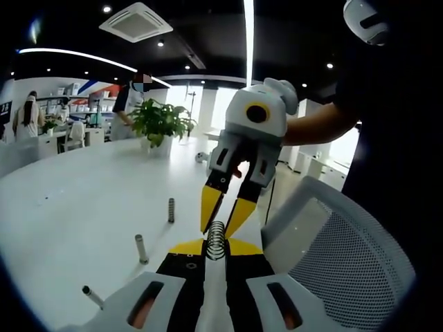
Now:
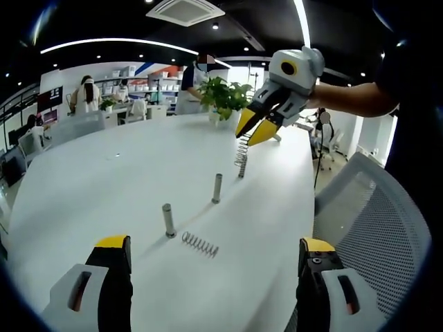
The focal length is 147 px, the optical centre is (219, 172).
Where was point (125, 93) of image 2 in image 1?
[66, 113]
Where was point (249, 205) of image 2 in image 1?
hidden
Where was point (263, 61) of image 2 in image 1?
[203, 79]
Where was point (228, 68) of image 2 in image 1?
[168, 88]
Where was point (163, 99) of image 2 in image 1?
[102, 122]
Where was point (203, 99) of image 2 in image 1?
[134, 125]
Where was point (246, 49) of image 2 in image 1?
[187, 67]
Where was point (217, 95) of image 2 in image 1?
[149, 119]
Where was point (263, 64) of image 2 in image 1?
[202, 82]
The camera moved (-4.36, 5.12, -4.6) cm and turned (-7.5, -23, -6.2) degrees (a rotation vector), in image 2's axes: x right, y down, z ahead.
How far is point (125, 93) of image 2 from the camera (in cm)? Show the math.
Match in image 1: (66, 113)
Lens distortion: too large to triangulate
Depth by eye ≈ 331.0 cm
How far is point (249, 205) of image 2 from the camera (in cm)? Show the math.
Match in image 1: hidden, so can't triangulate
Depth by eye ≈ 27.7 cm
